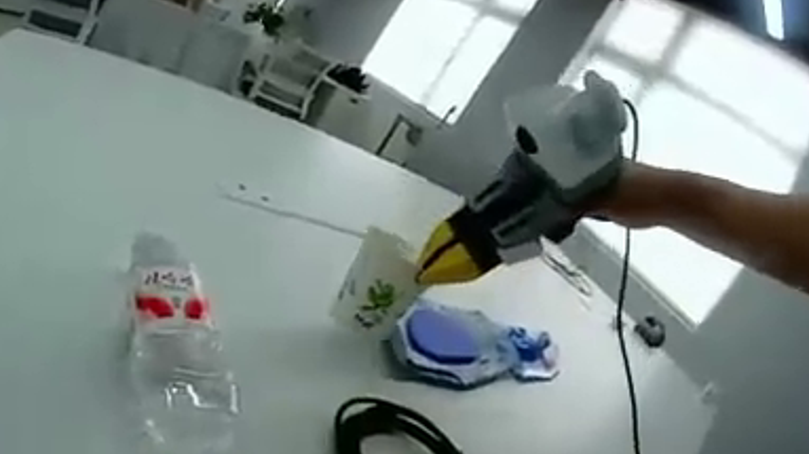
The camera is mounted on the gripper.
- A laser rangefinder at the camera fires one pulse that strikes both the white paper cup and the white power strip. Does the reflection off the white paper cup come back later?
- no
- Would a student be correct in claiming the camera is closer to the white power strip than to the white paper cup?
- no
